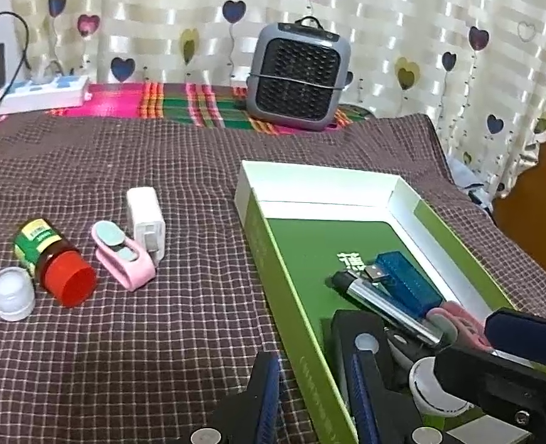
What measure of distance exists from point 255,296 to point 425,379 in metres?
0.11

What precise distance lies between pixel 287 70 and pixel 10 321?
0.40 meters

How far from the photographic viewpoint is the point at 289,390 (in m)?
0.18

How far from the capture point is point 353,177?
1.046 ft

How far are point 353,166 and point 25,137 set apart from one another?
1.146 feet

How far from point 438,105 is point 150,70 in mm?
617

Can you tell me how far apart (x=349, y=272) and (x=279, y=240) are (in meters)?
0.06

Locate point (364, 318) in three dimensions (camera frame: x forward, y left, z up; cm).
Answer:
(19.6, -4.9, -5.1)

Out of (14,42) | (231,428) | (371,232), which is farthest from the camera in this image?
(14,42)

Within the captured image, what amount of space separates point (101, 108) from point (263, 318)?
0.38m

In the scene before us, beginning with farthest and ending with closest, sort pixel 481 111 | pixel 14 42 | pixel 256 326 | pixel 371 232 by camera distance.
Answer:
1. pixel 481 111
2. pixel 14 42
3. pixel 371 232
4. pixel 256 326

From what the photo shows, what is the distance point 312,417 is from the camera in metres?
0.16

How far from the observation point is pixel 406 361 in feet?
0.59

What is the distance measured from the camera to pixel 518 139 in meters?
0.84

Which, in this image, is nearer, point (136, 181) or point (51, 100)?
point (136, 181)

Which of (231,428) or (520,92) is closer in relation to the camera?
(231,428)

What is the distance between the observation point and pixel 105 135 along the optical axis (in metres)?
0.36

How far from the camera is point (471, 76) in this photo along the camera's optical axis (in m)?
0.86

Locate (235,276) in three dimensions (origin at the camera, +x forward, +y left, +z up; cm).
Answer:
(23.8, 2.3, -3.3)

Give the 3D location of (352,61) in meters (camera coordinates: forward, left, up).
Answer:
(0.796, -0.168, 0.361)

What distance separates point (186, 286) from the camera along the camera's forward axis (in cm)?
22.6

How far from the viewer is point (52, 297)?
0.20 meters

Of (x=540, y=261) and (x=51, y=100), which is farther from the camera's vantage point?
(x=540, y=261)
